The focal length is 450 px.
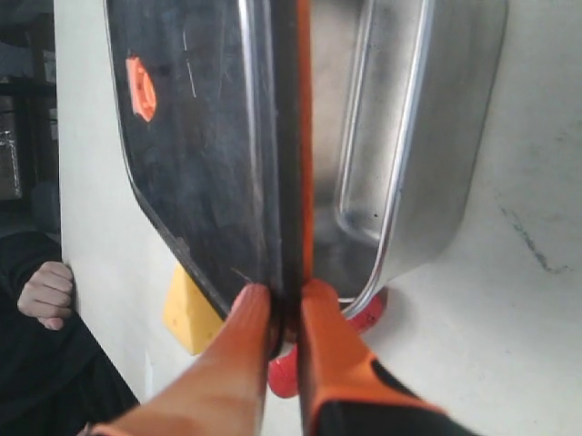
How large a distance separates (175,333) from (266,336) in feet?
0.825

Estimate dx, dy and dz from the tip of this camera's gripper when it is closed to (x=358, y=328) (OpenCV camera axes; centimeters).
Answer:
(3.2, 2.7, 8.5)

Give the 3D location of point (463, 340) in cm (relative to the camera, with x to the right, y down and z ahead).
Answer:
(7.0, 5.7, 18.1)

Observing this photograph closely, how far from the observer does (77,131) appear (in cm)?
62.4

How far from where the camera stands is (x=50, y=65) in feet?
5.391

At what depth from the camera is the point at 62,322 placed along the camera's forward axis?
2.244 feet

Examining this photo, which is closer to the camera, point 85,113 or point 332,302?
point 332,302

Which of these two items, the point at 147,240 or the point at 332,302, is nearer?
the point at 332,302

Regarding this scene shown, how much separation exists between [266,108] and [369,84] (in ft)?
0.371

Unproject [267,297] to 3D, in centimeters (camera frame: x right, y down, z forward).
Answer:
(-0.5, 2.3, 10.5)

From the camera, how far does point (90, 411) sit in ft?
2.646

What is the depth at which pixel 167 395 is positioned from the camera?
0.068 m

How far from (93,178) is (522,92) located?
54.6 centimetres

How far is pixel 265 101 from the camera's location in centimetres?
9.3

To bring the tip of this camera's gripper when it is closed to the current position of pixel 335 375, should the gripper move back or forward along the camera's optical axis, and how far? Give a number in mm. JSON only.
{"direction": "back", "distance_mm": 47}

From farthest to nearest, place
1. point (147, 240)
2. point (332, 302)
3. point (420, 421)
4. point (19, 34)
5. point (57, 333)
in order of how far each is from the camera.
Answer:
point (19, 34), point (57, 333), point (147, 240), point (332, 302), point (420, 421)

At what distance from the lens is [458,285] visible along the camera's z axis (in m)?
0.180

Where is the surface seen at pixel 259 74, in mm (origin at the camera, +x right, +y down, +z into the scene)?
(-6, -26, 92)

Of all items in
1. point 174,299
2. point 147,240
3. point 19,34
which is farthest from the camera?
point 19,34

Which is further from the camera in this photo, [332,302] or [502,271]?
[502,271]

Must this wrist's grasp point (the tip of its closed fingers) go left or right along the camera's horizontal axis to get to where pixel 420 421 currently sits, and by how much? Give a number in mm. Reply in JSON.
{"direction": "right", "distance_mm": 18}

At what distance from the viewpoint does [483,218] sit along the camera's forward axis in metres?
0.170

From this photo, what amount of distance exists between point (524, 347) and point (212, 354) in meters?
0.129

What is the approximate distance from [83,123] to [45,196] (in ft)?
1.143

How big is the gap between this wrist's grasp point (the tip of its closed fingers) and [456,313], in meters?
0.093

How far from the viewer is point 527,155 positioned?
0.509 ft

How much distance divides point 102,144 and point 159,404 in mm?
526
